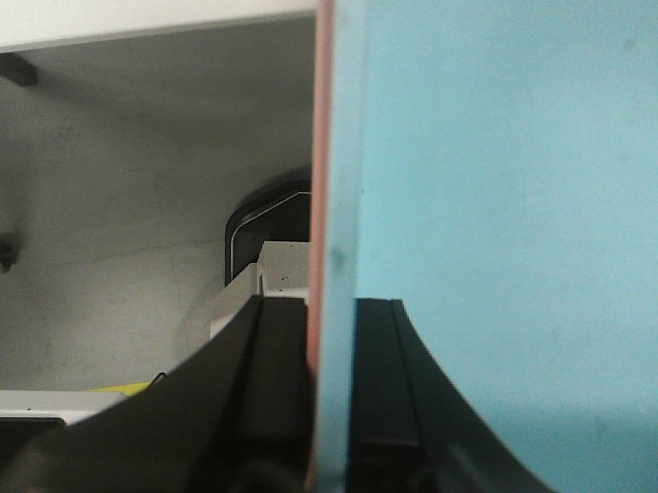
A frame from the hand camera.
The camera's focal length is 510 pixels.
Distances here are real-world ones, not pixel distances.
The segment joining the point at 522,409 and the point at 641,165 has a length of 0.103 metres.
The point at 39,214 lies at a distance from the point at 270,141 of about 0.496 metres.
Measured from the camera, the closer of the point at 174,44 and the point at 637,16 is the point at 637,16.
The estimated depth of the point at 270,141 from the camera is 1.027 metres.
The camera sees the point at 522,409 at a depth of 0.193 metres.
Straight-line distance, the point at 56,352 to the point at 174,44: 0.751 metres.
From the lens, the point at 56,352 is about 1.159 metres away.
The estimated depth of the point at 641,165 from the camera is 0.191 metres.
